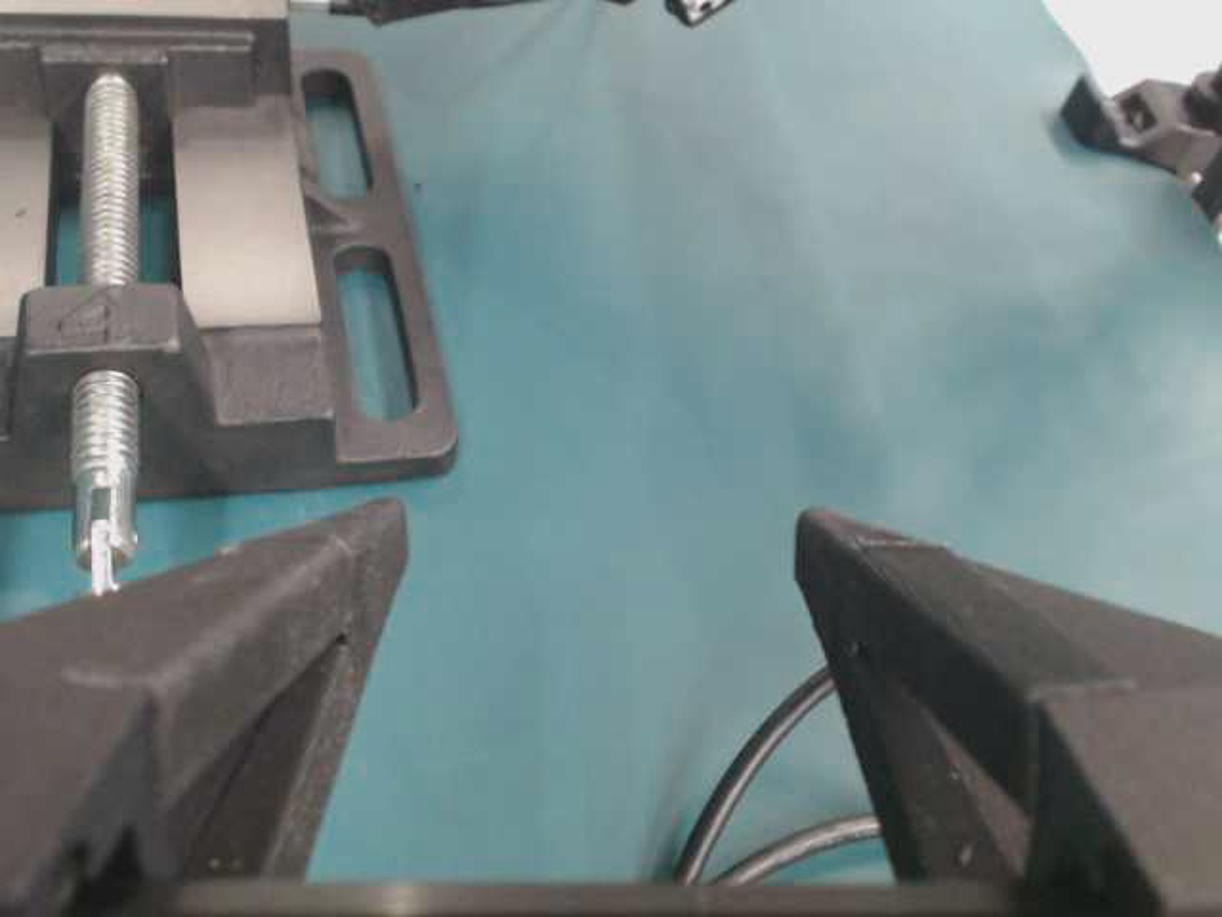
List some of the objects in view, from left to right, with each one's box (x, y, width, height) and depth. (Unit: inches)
black metal clamp: [0, 2, 456, 506]; 11.9 in
black cable: [674, 669, 160, 216]; 10.5 in
black cable: [714, 816, 166, 70]; 10.4 in

